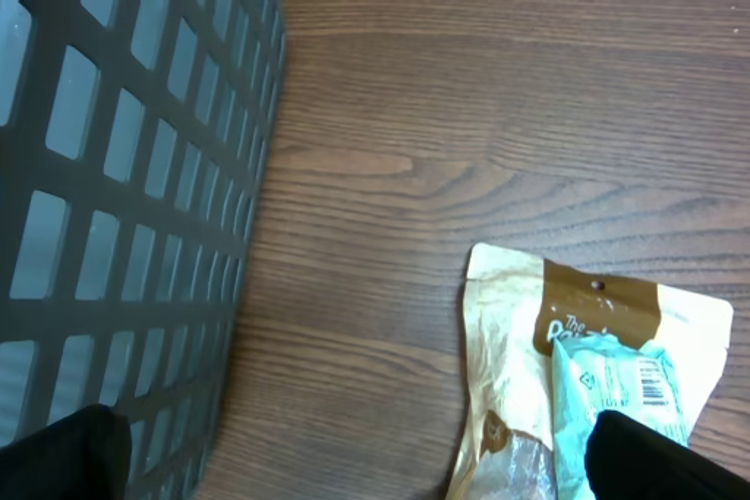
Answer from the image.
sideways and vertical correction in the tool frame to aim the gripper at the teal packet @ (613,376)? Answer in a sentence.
The gripper should go 13.8 cm right and 8.8 cm down.
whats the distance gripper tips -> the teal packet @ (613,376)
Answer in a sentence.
I'd put it at 20.7 cm.
